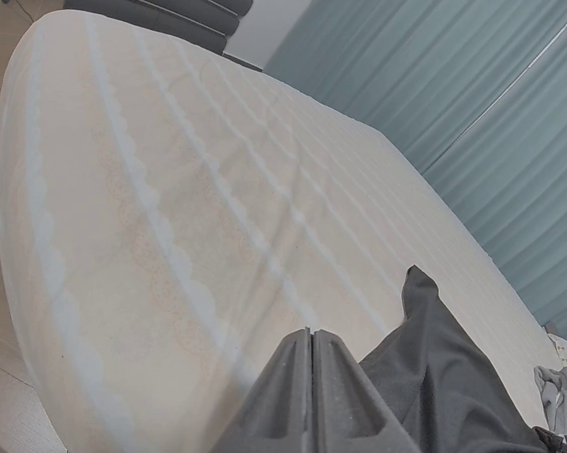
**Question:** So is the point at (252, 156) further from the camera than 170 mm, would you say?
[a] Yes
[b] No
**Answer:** [a] Yes

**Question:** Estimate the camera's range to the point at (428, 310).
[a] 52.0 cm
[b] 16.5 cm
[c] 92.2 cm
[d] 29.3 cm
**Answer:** [d] 29.3 cm

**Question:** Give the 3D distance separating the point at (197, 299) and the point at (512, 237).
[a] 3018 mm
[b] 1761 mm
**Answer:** [b] 1761 mm

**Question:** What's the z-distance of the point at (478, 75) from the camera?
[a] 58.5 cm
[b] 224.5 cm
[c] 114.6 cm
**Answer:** [c] 114.6 cm

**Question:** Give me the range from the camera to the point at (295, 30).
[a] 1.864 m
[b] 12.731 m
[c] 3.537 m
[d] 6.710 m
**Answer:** [a] 1.864 m

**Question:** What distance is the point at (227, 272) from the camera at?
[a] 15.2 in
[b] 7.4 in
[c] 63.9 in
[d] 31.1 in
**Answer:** [b] 7.4 in

